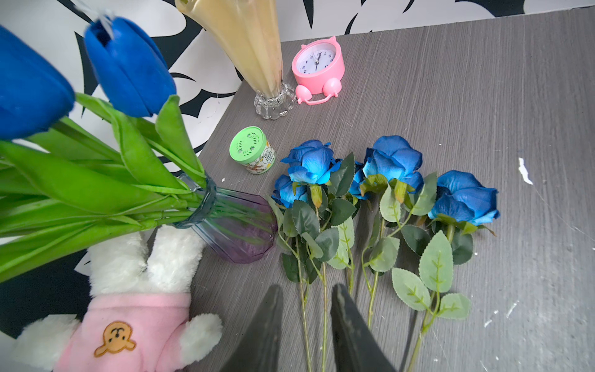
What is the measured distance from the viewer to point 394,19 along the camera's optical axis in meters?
0.480

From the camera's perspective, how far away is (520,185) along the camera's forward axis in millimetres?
248

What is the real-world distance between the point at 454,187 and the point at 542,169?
132 millimetres

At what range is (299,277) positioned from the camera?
27.8cm

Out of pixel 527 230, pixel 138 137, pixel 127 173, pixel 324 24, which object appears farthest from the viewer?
pixel 324 24

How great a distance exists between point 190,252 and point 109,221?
0.539ft

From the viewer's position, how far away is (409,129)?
1.080 feet

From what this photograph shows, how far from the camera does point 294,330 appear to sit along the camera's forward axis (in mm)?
259

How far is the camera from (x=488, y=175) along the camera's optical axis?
0.866 feet

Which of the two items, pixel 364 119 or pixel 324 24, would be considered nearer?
pixel 364 119

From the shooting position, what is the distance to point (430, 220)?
0.260 m

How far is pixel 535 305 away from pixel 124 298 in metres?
0.456

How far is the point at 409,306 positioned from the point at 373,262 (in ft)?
0.214

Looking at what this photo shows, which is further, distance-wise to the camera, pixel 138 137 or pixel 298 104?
pixel 298 104

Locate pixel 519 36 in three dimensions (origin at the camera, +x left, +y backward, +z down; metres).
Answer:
(-0.351, -0.336, -0.217)

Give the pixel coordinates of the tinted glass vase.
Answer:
(238, 231)

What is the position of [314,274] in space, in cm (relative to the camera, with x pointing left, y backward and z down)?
(-1.4, -25.9, 11.1)

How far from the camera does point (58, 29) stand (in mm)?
292
